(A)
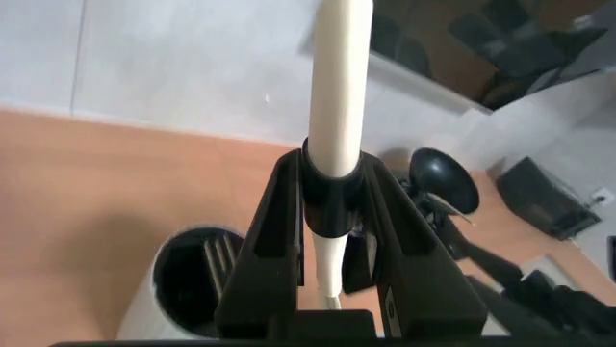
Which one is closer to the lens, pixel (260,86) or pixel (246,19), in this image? pixel (246,19)
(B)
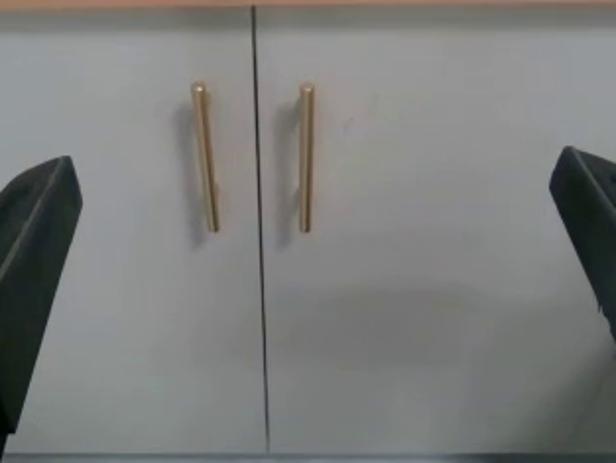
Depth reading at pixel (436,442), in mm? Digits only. 927
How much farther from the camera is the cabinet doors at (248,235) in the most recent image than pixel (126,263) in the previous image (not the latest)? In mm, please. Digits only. 108
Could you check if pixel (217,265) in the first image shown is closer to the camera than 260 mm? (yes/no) No.
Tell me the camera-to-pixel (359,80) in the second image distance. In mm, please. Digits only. 491
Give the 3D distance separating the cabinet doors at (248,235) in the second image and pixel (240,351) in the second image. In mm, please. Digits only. 195
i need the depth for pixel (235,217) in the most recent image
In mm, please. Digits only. 591
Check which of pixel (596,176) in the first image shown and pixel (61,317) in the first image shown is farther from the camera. pixel (596,176) in the first image shown
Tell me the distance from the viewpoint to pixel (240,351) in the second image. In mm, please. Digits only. 748
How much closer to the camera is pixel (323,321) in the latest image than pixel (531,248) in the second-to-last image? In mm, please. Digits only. 456
